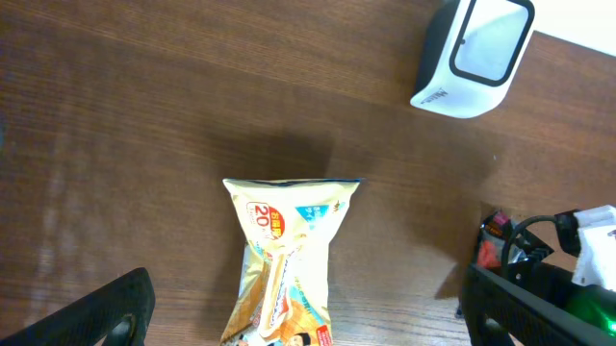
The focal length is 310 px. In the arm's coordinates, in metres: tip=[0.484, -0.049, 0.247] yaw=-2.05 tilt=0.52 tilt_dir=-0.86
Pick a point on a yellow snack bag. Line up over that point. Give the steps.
Yellow snack bag: at (292, 210)
Spot straight below the gripper: (264, 216)
Offset right in the image ≈ 0.025 m
Offset up in the image ≈ 0.005 m
Image right, in the arm's axes = (cos(yaw), sin(yaw)) = (cos(-2.05), sin(-2.05)) = (-0.461, -0.887)
Image up, in the arm's axes = (-sin(yaw), cos(yaw)) = (0.887, -0.461)
Move = offset right × image right + offset up × image up = 0.025 × (-0.461, -0.887) + 0.005 × (0.887, -0.461) = (-0.007, -0.024) m
New position = tip + move = (0.484, -0.049) + (-0.007, -0.024) = (0.477, -0.073) m
Length of the move = √((-0.007)² + (-0.024)²) = 0.025 m
Lined up before the move (within 0.02 m)? 0.025 ≥ 0.02, so no
